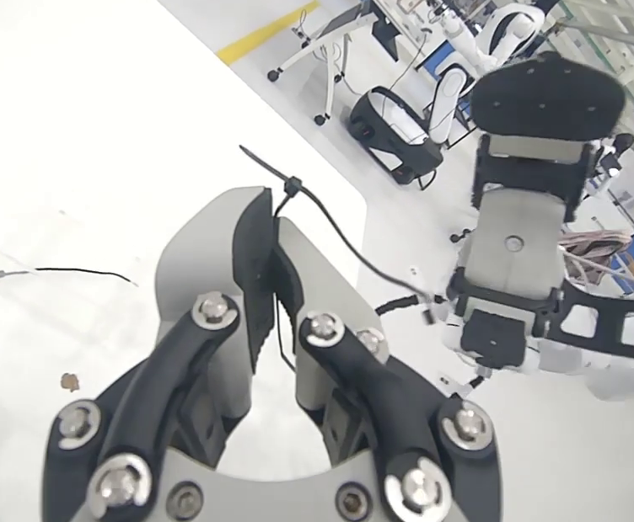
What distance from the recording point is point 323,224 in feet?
2.051

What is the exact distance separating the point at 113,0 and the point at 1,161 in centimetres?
37.2

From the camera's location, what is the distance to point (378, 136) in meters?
2.604

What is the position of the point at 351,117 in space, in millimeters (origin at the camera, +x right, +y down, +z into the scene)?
(238, -965, 2668)

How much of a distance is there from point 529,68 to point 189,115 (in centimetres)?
45.3

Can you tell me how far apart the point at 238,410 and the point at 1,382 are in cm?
23.3

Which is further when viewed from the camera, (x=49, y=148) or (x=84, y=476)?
(x=49, y=148)

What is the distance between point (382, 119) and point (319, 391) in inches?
103.63

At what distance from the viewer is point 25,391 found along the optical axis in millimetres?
245

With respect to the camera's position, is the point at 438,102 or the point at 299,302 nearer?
the point at 299,302

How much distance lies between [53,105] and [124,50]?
173 mm

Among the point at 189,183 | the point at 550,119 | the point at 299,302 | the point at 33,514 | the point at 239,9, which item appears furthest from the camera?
the point at 239,9

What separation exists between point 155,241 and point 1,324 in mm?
154

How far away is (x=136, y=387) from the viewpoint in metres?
0.071

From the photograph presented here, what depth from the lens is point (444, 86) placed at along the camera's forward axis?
8.064ft

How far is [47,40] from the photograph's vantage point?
1.291ft

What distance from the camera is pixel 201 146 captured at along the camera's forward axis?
50.3 cm

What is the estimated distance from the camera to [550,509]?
206.9 centimetres

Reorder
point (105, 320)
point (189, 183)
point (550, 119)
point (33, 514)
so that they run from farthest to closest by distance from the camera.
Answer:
point (189, 183)
point (105, 320)
point (33, 514)
point (550, 119)

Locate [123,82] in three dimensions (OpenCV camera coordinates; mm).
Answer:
(-238, -220, 453)

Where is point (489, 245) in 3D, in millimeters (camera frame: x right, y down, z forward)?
(86, -8, 212)

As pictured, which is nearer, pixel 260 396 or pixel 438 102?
pixel 260 396

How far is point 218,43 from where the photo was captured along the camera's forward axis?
2.189 m
